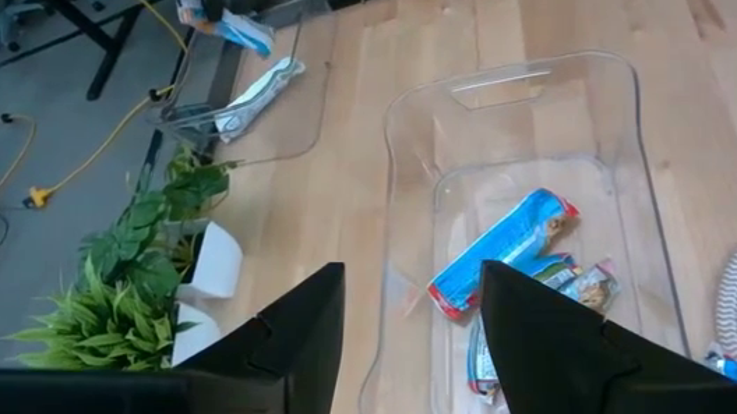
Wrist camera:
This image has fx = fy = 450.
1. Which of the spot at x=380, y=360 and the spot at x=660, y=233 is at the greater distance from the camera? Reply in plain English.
The more distant is the spot at x=380, y=360.
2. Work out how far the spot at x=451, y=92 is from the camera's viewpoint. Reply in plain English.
Estimated at 14.2 inches.
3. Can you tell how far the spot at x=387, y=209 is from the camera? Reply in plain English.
17.3 inches or so.
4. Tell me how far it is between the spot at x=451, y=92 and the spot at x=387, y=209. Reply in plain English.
They're about 5.2 inches apart.
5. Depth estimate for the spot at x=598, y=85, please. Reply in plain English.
The spot at x=598, y=85 sits about 16.2 inches away.
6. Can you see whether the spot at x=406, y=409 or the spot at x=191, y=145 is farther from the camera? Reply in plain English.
That would be the spot at x=191, y=145.
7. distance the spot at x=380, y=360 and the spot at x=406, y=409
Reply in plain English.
Around 1.7 inches, point to point.
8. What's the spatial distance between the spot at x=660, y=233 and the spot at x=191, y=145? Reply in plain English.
Roughly 17.3 inches.
